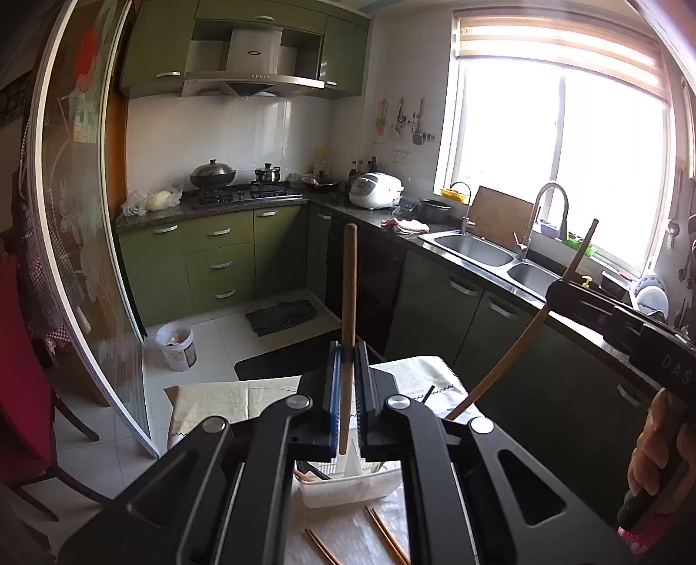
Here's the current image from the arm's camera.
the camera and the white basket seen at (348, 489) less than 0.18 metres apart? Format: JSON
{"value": false}
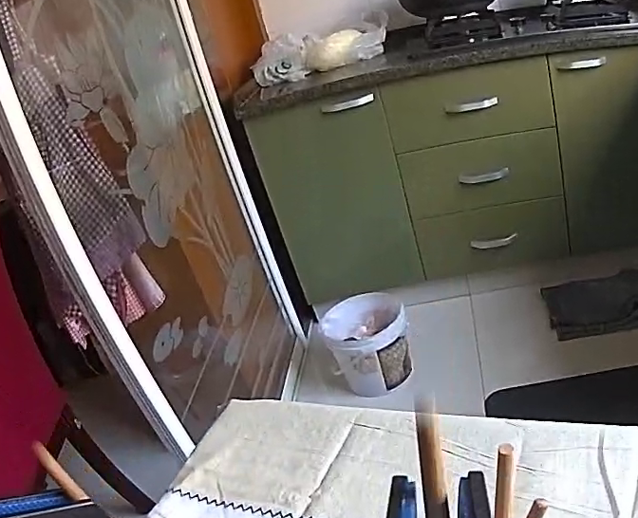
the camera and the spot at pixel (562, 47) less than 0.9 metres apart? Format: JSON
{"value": false}
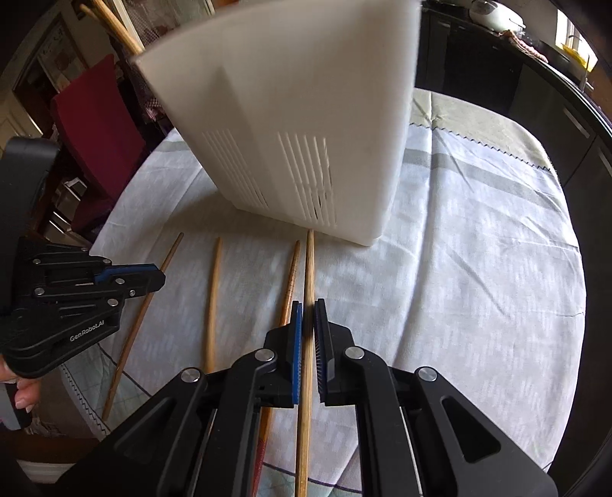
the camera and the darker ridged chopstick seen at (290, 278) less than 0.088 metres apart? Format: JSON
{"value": false}
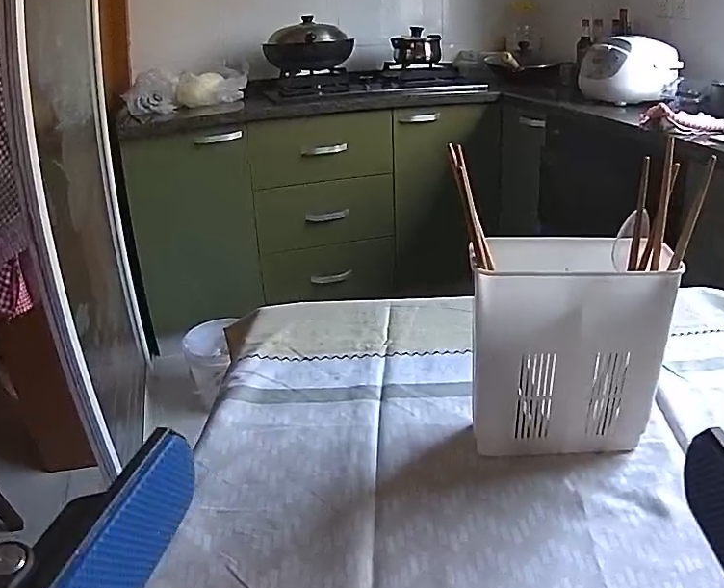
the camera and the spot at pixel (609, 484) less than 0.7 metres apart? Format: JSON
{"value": true}
